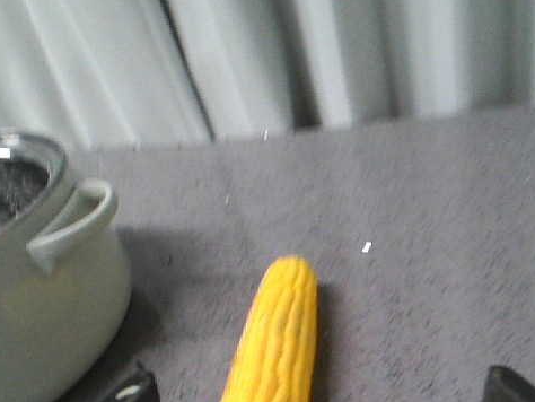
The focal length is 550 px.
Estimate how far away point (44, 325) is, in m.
0.345
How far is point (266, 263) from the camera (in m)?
0.472
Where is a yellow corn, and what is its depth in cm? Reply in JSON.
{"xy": [264, 401], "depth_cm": 29.5}
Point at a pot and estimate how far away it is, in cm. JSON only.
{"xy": [41, 271], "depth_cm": 33.5}
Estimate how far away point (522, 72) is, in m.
0.631
